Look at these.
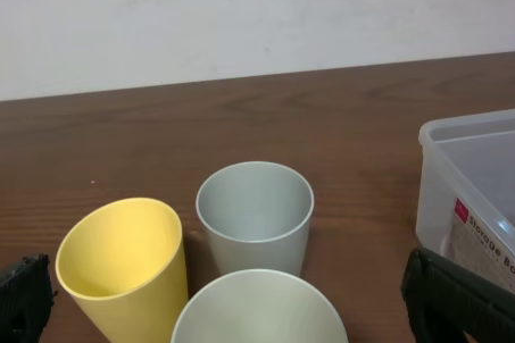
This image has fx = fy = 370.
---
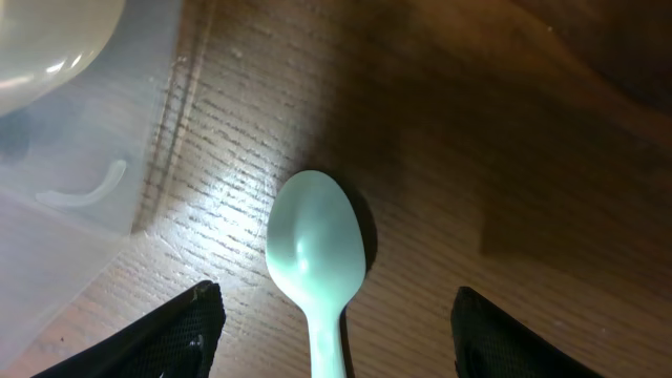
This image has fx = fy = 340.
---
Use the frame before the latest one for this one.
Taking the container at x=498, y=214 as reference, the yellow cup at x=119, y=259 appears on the left side in the photo.
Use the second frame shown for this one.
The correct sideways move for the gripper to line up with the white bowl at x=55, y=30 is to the left.
